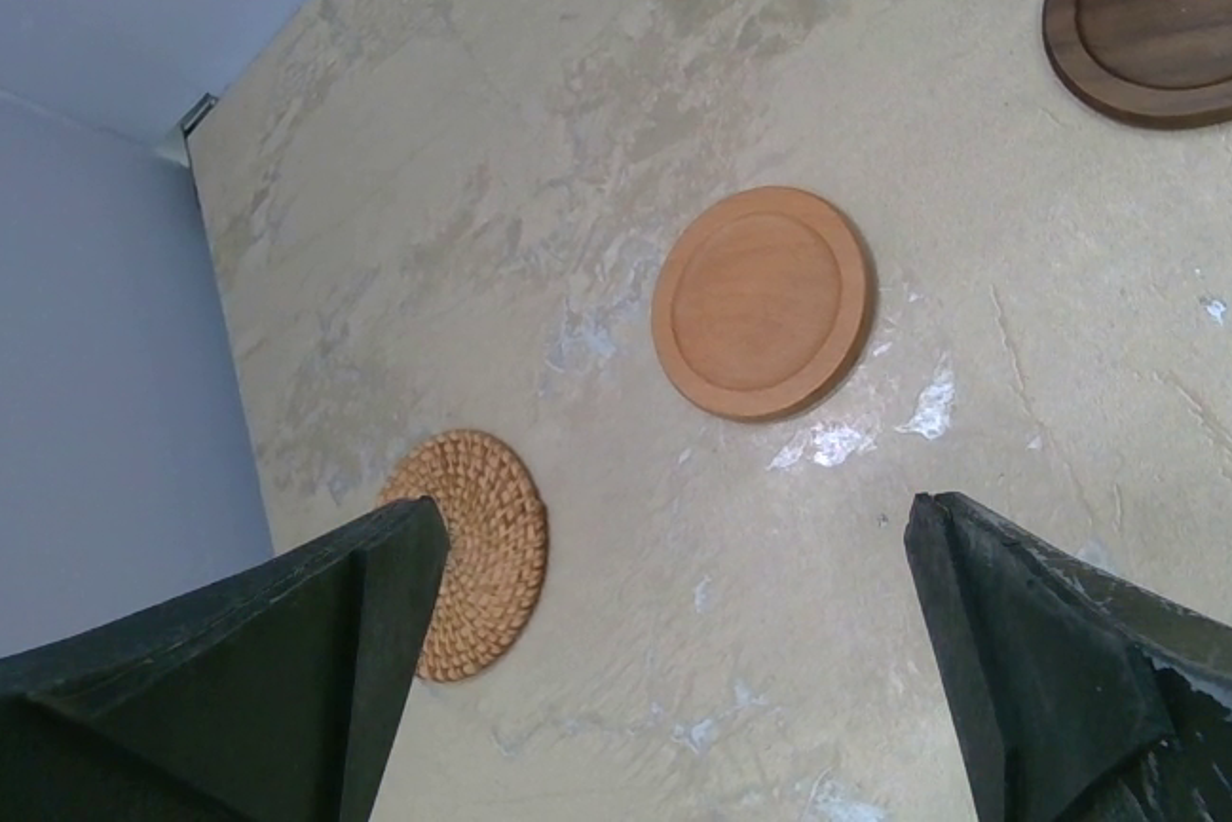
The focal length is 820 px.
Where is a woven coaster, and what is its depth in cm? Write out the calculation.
Location: (460, 469)
Endpoints: (447, 434), (495, 659)
Apparent size = sqrt((495 - 447)**2 + (659 - 434)**2) = 230 px
True size ~ 10.1 cm
Distance from the camera = focal length * true size / apparent size = 820 * 10.1 / 230 = 36.0 cm
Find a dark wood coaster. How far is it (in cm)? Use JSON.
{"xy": [1204, 0], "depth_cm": 25.1}
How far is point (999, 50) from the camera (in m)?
0.287
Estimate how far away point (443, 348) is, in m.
0.391
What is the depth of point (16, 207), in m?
0.470
